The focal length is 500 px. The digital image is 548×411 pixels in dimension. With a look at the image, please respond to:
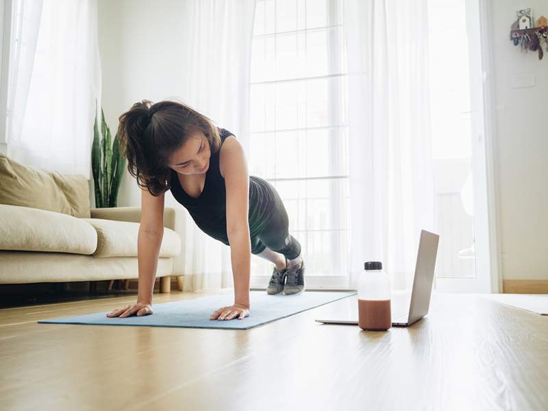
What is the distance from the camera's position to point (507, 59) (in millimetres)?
3576

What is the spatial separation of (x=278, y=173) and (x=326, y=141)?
47 centimetres

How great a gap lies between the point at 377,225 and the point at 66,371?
302cm

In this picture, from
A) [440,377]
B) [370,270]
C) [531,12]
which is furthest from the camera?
[531,12]

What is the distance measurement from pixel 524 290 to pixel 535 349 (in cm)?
276

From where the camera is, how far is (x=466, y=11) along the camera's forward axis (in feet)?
12.5

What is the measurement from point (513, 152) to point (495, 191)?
1.00 feet

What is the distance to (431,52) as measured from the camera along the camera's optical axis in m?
3.93

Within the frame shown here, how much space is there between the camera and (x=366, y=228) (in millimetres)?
3568

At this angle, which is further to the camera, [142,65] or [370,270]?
[142,65]

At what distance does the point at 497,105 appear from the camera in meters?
3.56

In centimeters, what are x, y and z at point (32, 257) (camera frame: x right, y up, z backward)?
(-107, -23, -221)

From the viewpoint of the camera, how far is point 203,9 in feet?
13.6

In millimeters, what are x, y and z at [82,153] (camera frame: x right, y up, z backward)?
(-1494, 404, -3879)

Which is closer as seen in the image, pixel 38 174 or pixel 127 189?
pixel 38 174

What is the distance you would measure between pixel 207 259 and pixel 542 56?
2.85 m

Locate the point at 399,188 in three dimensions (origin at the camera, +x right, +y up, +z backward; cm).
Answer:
(90, 12, -355)

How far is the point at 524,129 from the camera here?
350 cm

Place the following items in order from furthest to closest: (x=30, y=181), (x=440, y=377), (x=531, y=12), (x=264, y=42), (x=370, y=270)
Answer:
(x=264, y=42), (x=531, y=12), (x=30, y=181), (x=370, y=270), (x=440, y=377)

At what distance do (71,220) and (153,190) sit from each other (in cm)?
100

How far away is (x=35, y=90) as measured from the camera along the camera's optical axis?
11.8 feet

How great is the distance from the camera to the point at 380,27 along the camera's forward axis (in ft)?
12.2

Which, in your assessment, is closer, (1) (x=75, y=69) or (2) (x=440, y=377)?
(2) (x=440, y=377)
